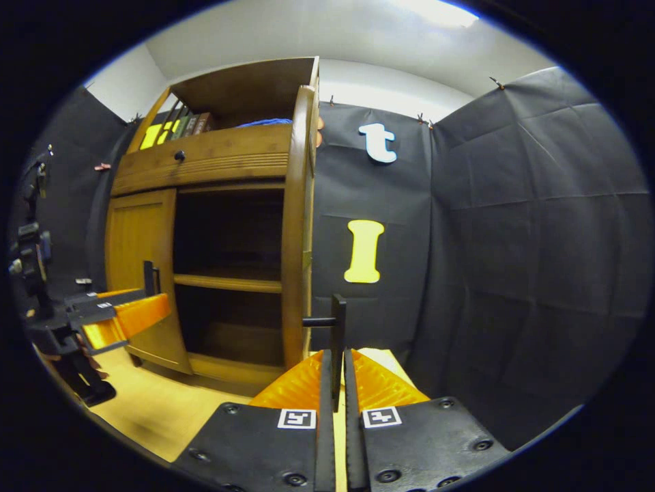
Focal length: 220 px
am i right that pixel [211, 244] is further from camera than pixel [243, 178]
Return a boolean.
True
am i right that pixel [220, 216] is further from camera than pixel [433, 180]
Return a boolean.
False
am i right that pixel [207, 398] is further from camera than pixel [370, 199]
Return a boolean.
False
Give the depth of pixel [400, 348] relative to the camera.
1055 mm
Could you work out the distance between pixel [370, 199] and pixel [220, 216]?
668 mm
